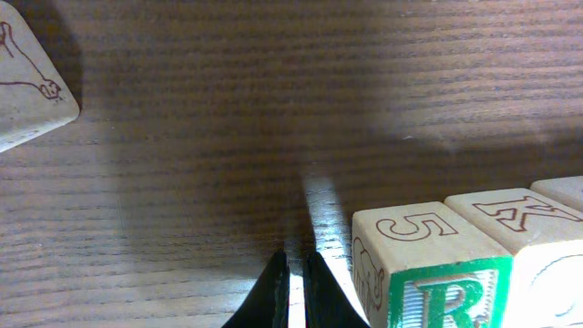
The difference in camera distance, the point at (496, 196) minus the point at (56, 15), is 0.020 meters.
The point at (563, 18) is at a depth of 0.083 meters.
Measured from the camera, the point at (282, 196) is 0.089 meters away.
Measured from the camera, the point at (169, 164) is 0.083 meters away.
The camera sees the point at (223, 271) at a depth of 0.095 meters.
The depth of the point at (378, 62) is 0.081 meters.
